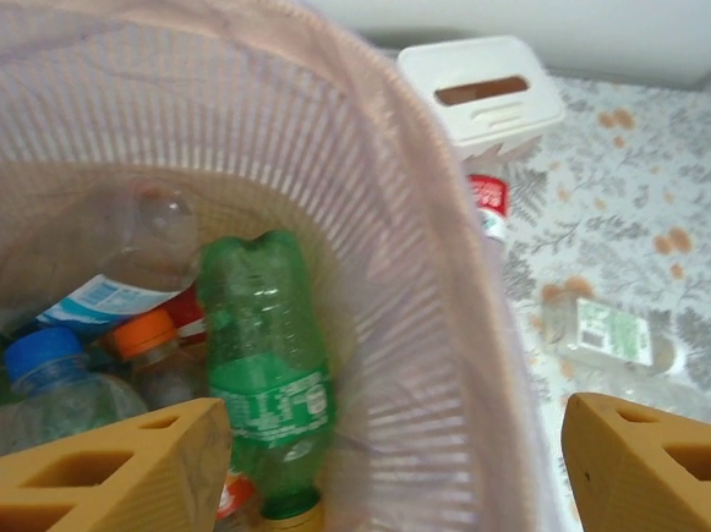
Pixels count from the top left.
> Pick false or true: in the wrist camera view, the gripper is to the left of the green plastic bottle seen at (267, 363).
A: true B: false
B
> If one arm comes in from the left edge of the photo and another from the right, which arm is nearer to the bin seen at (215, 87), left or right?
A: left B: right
A
